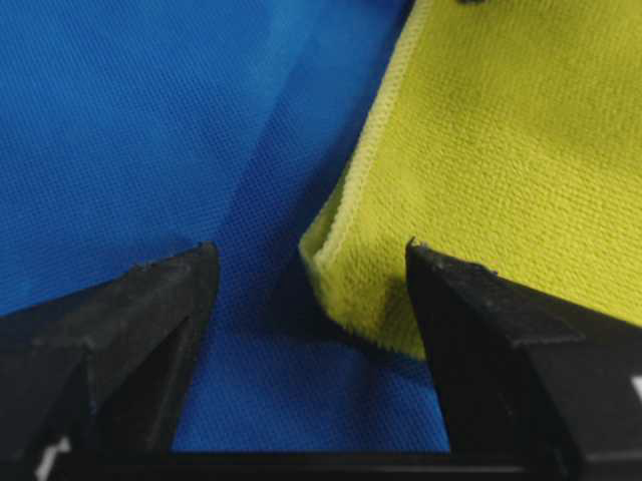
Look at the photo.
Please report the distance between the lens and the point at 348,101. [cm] approximately 19.3 cm
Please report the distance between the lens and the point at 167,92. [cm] approximately 18.9 cm
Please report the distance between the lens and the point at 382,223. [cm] approximately 16.6 cm
